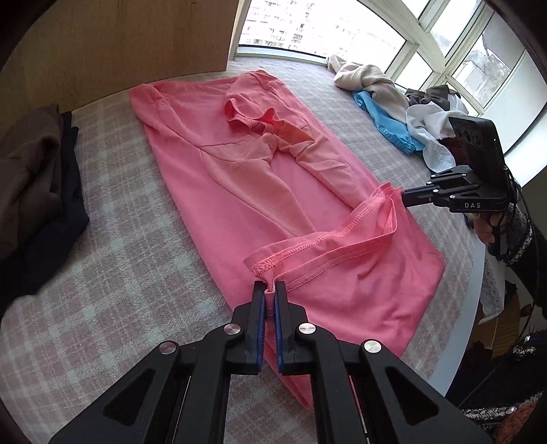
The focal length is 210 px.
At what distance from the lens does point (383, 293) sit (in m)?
0.189

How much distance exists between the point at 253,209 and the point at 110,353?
183 millimetres

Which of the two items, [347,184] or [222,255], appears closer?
[222,255]

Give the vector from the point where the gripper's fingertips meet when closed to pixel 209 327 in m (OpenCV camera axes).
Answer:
(-0.044, 0.035, 0.009)

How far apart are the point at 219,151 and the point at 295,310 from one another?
185 millimetres

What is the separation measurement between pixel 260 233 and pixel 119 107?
298mm

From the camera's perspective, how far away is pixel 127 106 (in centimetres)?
22.2

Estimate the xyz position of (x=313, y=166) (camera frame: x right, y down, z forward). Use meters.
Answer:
(0.049, -0.074, 0.223)

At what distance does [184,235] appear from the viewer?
166 mm

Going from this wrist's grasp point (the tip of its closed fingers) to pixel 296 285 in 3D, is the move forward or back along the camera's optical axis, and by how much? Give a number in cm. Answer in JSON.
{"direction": "forward", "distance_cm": 3.7}

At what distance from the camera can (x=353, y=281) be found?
0.597 ft

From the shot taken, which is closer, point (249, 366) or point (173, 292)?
point (249, 366)

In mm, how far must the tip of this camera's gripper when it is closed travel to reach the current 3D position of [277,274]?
35

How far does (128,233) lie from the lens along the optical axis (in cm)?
15.3

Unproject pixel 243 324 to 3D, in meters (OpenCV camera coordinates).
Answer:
(-0.011, 0.040, 0.086)

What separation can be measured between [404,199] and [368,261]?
0.117m

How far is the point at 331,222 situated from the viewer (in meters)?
0.216

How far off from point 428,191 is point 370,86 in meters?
0.351

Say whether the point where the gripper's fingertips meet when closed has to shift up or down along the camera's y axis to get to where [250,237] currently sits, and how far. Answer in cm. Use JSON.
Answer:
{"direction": "up", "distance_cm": 3.1}

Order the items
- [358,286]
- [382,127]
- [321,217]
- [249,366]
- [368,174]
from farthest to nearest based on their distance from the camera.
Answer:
[382,127]
[368,174]
[321,217]
[358,286]
[249,366]

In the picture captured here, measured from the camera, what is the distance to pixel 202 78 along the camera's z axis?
0.973ft

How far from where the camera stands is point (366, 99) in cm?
38.2

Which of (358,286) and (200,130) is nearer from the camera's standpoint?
(358,286)

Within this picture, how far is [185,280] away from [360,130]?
38.3 centimetres

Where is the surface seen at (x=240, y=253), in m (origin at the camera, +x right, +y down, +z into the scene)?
(-0.025, 0.018, 0.178)

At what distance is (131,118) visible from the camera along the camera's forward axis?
212 mm

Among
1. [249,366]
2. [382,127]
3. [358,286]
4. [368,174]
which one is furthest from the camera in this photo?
[382,127]
